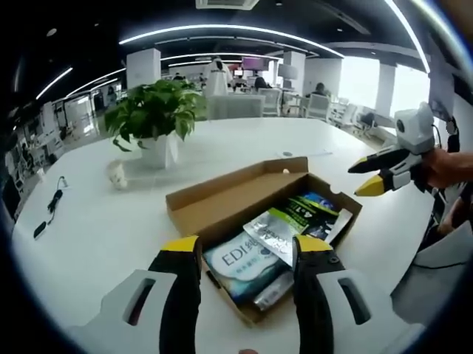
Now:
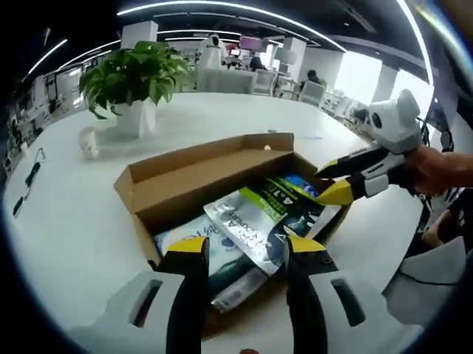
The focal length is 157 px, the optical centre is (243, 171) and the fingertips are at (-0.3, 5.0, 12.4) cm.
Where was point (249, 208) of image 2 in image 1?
[278, 223]
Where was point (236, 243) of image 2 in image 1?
[272, 251]
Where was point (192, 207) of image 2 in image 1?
[233, 227]
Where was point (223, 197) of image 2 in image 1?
[257, 217]
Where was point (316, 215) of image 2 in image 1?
[332, 224]
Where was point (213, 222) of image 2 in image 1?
[251, 237]
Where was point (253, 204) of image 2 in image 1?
[280, 220]
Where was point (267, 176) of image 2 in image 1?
[289, 196]
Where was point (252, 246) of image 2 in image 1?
[285, 252]
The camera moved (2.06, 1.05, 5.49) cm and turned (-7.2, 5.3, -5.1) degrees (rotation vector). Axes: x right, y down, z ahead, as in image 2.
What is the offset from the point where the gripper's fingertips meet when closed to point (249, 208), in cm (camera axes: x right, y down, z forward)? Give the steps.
In image 1: (278, 223)
Lens distortion: small
With the camera's turn undone = (278, 223) rotated by (7.2, -5.3, 5.1) degrees = (258, 203)
Disparity in x = 258 - 249 = 9 px, too small to triangulate
Estimated depth ~ 20.4 cm
Right of the camera = (x - centre x) * depth / focal length = (249 - 243) * 20.4 / 157 = 0.8 cm
Down from the camera = (y - centre y) * depth / focal length = (208 - 171) * 20.4 / 157 = 4.8 cm
Offset = (right, down, depth) - fingertips = (0.8, 4.8, 20.4) - (-0.3, 5.0, 12.4) = (1.1, -0.2, 8.0) cm
Between the fingers? no
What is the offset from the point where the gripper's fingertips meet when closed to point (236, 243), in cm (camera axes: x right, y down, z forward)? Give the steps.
In image 1: (272, 251)
Lens distortion: too large to triangulate
Estimated depth ~ 16.0 cm
Right of the camera ~ -0.7 cm
Down from the camera ~ 8.0 cm
Offset = (right, down, depth) - fingertips = (-0.7, 8.0, 16.0) - (-0.3, 5.0, 12.4) = (-0.4, 3.0, 3.6) cm
Between the fingers? no
